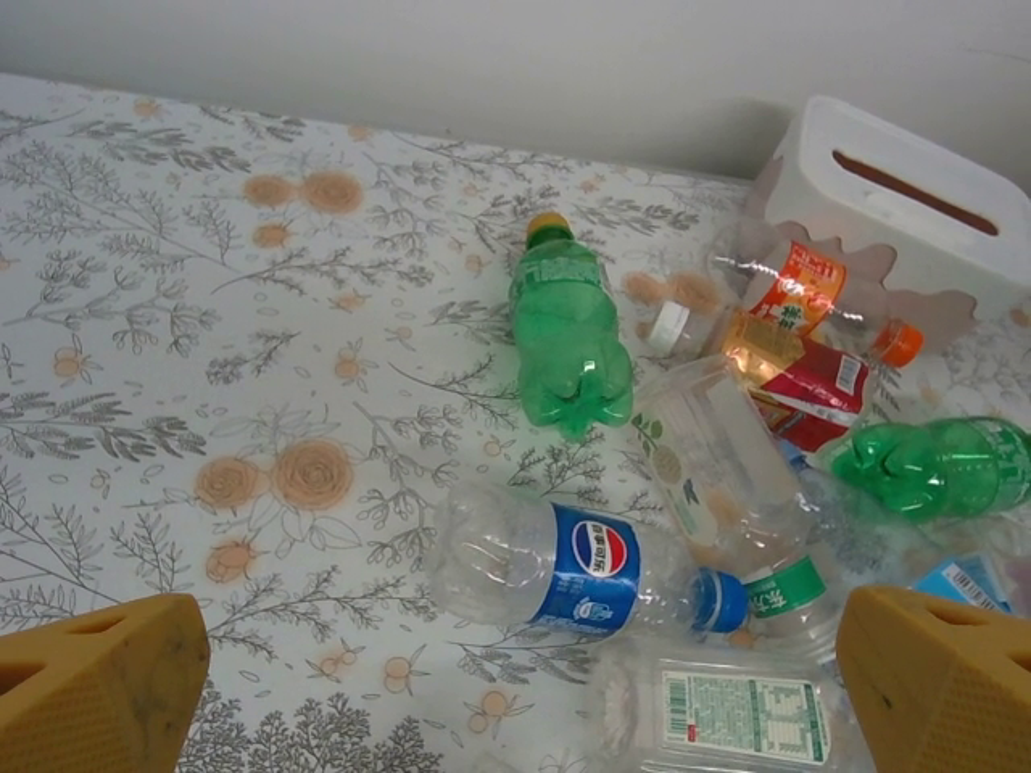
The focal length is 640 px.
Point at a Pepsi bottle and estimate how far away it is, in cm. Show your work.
Position in the image: (513, 559)
Opposite edges: (579, 633), (599, 513)
Apparent size = sqrt((599 - 579)**2 + (633 - 513)**2) = 122 px
Real size ~ 5.3 cm
Distance = focal length * real size / apparent size = 640 * 5.3 / 122 = 27.8 cm
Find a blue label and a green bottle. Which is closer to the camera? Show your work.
Blue label: pixel (592, 595), depth ~ 27.3 cm
Green bottle: pixel (574, 361), depth ~ 32.3 cm
Depths: 27.3 < 32.3
Answer: blue label
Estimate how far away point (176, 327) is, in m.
0.348
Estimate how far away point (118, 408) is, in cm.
31.8
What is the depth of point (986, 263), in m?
0.417
